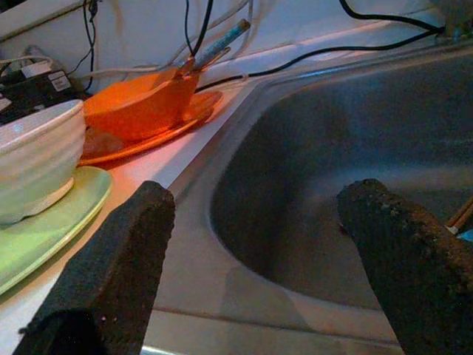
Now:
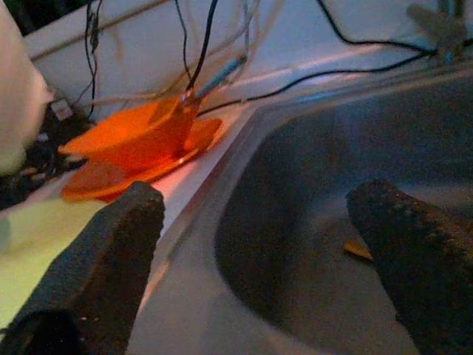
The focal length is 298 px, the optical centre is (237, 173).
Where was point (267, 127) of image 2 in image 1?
[268, 101]
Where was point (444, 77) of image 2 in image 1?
[452, 54]
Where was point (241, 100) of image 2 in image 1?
[242, 76]
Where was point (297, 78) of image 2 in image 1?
[301, 54]
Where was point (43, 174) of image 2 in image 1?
hidden
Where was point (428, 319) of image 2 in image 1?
on the gripper
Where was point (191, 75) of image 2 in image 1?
[192, 47]
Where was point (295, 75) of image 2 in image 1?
[299, 52]
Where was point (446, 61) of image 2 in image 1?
[454, 39]
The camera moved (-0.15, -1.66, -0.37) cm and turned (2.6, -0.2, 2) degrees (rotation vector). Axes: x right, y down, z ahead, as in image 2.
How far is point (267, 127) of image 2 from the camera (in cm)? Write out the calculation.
Same point in image 1: (268, 101)
Lens distortion: small
Corrected for the turn = (268, 101) rotated by (-2.6, 0.2, -2) degrees = (266, 114)
Shift in y = 114 - 127 = -13 px
Pixels from centre = 114 - 173 = -59 px
Depth = (focal length · move down - pixels from centre · move ahead) / shift = (298 · (-1.66) - (-59) · (-0.37)) / (-13) = (-494.68 - 21.83) / (-13) = -516.51 / (-13) = 39.7 cm
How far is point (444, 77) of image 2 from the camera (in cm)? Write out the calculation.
Same point in image 1: (452, 54)
Lens distortion: small
Corrected for the turn = (452, 54) rotated by (-2.6, 0.2, -2) degrees = (446, 62)
Shift in y = 62 - 77 = -15 px
Pixels from centre = 62 - 173 = -111 px
Depth = (focal length · move down - pixels from centre · move ahead) / shift = (298 · (-1.66) - (-111) · (-0.37)) / (-15) = (-494.68 - 41.07) / (-15) = -535.75 / (-15) = 35.7 cm
